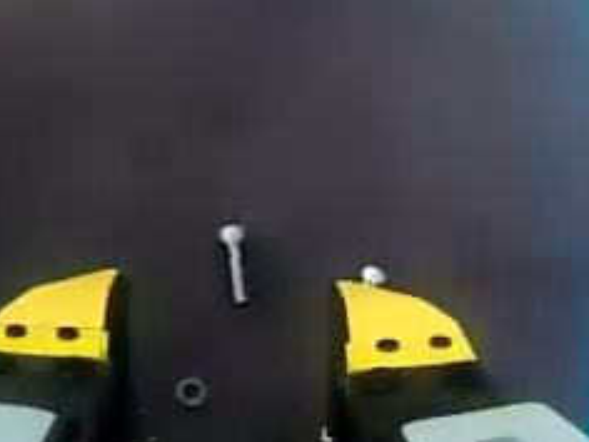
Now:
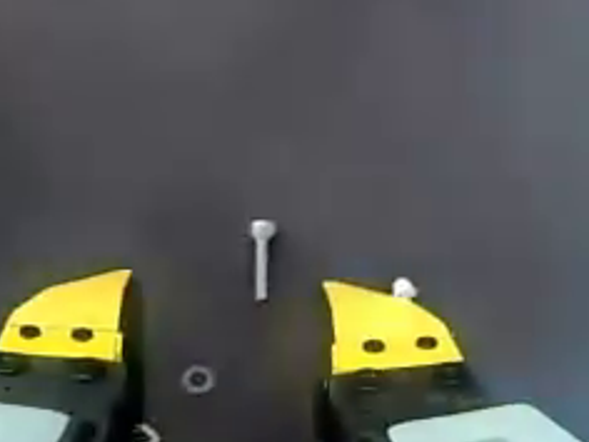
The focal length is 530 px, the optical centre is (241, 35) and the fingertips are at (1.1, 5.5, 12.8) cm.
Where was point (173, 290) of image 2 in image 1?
[149, 295]
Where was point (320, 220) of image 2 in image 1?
[286, 220]
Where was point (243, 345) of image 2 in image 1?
[228, 348]
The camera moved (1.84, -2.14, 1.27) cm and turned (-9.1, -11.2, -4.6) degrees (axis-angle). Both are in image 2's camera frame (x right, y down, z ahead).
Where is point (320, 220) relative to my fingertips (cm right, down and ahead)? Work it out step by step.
In image 1: (286, 220)
Lens distortion: small
Corrected for the turn = (286, 220) rotated by (9.1, 11.2, 4.6) degrees = (378, 141)
Parallax in y = 141 - 220 = -79 px
Pixels from centre = 141 - 35 = 106 px
Depth = (focal length × move down - pixels from centre × move ahead) / parallax = (530 × (-2.14) - 106 × 1.27) / (-79) = (-1134.2 - 134.62) / (-79) = -1268.82 / (-79) = 16.1 cm
Right of the camera ≈ 2.5 cm
Down from the camera ≈ 6.0 cm
From the fingertips = (right, down, depth) - fingertips = (2.5, 6.0, 16.1) - (1.1, 5.5, 12.8) = (1.4, 0.5, 3.3) cm
Between the fingers? no
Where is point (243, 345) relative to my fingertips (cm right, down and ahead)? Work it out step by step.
In image 1: (228, 348)
Lens distortion: large, but it mostly cancels out here
Corrected for the turn = (228, 348) rotated by (9.1, 11.2, 4.6) degrees = (309, 248)
Parallax in y = 248 - 345 = -97 px
Pixels from centre = 248 - 35 = 213 px
Depth = (focal length × move down - pixels from centre × move ahead) / parallax = (530 × (-2.14) - 213 × 1.27) / (-97) = (-1134.2 - 270.51) / (-97) = -1404.71 / (-97) = 14.5 cm
Right of the camera ≈ 0.0 cm
Down from the camera ≈ 9.7 cm
From the fingertips = (right, down, depth) - fingertips = (0.0, 9.7, 14.5) - (1.1, 5.5, 12.8) = (-1.1, 4.2, 1.7) cm
Between the fingers? no
